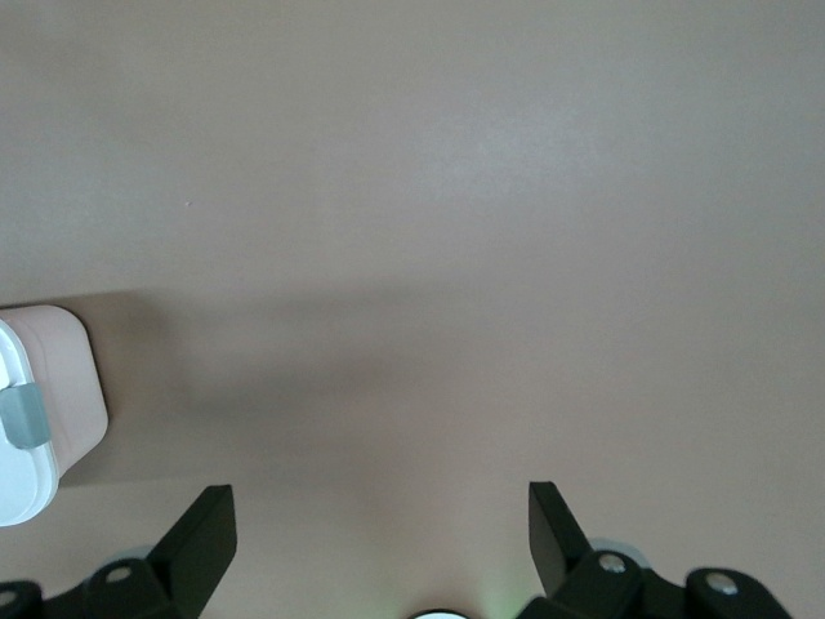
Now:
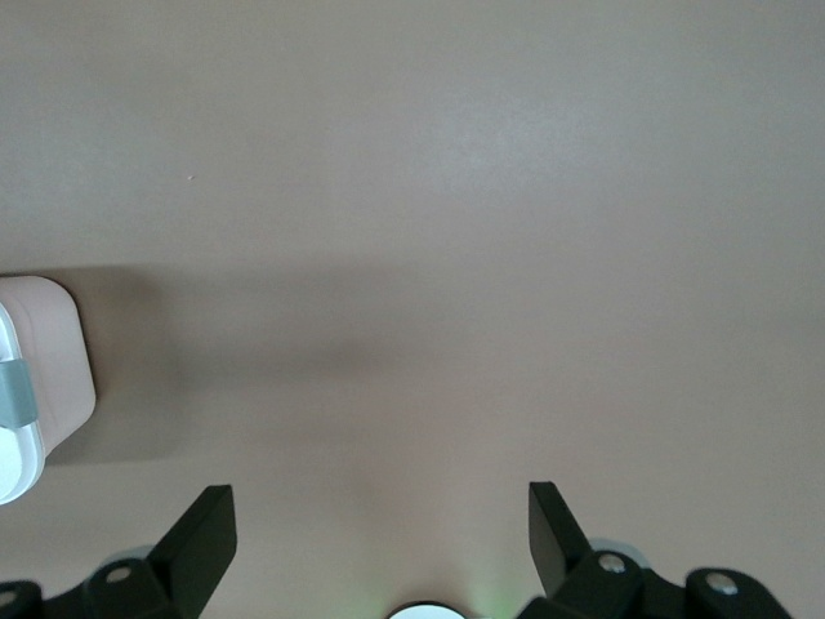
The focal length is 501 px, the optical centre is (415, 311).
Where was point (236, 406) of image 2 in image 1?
[242, 422]
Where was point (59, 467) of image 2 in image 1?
[73, 487]
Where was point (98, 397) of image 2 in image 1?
[110, 418]
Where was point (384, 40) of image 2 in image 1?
[364, 62]
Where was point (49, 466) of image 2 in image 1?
[63, 486]
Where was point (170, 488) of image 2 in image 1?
[182, 504]
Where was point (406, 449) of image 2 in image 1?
[409, 456]
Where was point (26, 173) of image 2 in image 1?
[36, 209]
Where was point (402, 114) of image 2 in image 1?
[385, 131]
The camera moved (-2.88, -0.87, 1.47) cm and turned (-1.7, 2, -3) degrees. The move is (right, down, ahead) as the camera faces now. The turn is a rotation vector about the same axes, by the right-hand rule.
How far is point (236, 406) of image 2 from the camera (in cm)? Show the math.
Same point in image 1: (242, 422)
Lens distortion: small
With the camera's turn undone = (242, 422) rotated by (1.7, -2, 3) degrees = (218, 398)
Parallax in x = 218 - 236 = -18 px
Pixels from centre = 218 - 415 = -197 px
Depth = (focal length × move right - pixels from centre × move ahead) / parallax = (501 × (-2.88) - (-197) × 1.47) / (-18) = (-1442.88 - (-289.59)) / (-18) = -1153.29 / (-18) = 64.1 cm
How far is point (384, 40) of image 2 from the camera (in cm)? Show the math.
Same point in image 1: (364, 62)
Lens distortion: small
With the camera's turn undone = (364, 62) rotated by (1.7, -2, 3) degrees = (359, 39)
Parallax in x = 359 - 384 = -25 px
Pixels from centre = 359 - 415 = -56 px
Depth = (focal length × move right - pixels from centre × move ahead) / parallax = (501 × (-2.88) - (-56) × 1.47) / (-25) = (-1442.88 - (-82.32)) / (-25) = -1360.56 / (-25) = 54.4 cm
